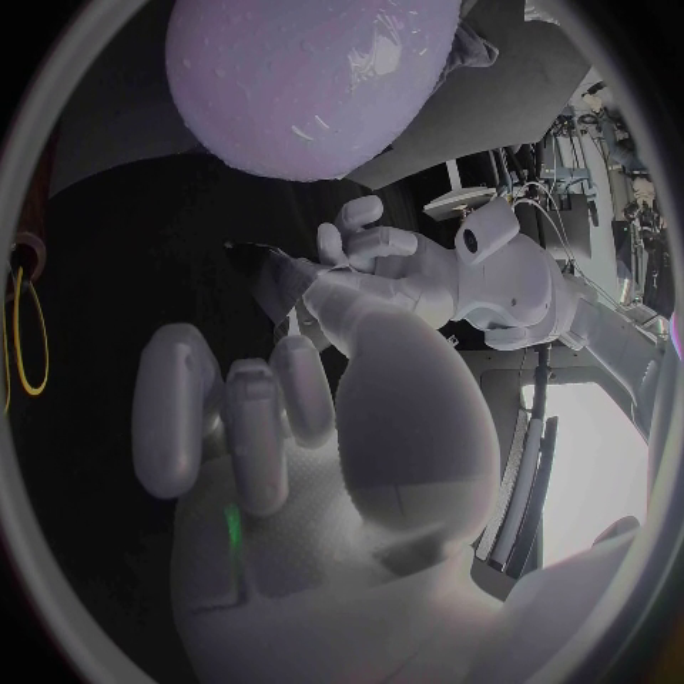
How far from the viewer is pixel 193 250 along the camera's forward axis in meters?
0.381

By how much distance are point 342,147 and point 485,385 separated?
2.749 meters

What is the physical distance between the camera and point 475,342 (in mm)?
2644

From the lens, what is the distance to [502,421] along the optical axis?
1.494m

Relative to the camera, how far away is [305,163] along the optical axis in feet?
0.280

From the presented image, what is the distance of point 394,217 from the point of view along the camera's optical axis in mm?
1582

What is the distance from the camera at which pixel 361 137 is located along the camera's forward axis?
0.249 feet

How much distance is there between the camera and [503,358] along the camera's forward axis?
85.85 inches

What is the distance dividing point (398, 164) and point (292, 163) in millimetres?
527

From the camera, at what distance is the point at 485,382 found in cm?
202.9

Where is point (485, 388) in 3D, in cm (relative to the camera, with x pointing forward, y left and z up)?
(195.3, -185.7, -47.7)

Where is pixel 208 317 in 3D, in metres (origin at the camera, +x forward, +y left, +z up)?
(0.428, 0.331, 0.049)

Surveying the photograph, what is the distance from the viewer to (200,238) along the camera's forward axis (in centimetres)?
39.2

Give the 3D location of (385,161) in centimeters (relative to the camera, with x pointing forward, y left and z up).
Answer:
(41.6, -12.9, 38.2)
